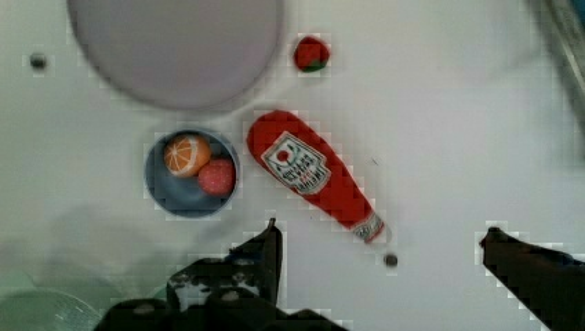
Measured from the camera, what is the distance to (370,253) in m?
0.516

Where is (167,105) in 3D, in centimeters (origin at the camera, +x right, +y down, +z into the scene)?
(-15.5, -6.5, 50.3)

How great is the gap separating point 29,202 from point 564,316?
57.1cm

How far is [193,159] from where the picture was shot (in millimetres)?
485

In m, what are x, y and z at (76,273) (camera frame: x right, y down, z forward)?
(-0.267, 0.136, 0.514)

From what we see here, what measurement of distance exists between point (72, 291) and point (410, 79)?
1.603 ft

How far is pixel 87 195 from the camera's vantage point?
524mm

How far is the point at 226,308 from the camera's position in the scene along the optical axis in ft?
0.315

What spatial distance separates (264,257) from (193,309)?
29mm

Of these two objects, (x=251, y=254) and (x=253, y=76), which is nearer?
(x=251, y=254)

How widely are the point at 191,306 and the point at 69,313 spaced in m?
0.492

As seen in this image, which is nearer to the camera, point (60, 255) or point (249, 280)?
point (249, 280)

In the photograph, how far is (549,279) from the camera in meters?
0.130

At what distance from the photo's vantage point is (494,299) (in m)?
0.511

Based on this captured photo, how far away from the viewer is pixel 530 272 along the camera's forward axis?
140mm

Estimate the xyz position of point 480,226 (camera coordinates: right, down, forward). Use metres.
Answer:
(0.221, 0.080, 0.520)

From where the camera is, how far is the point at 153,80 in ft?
1.632

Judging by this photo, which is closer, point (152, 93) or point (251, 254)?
point (251, 254)

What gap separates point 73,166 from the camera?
0.525m

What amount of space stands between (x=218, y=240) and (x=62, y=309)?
0.198 m

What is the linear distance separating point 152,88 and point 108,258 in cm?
21.1
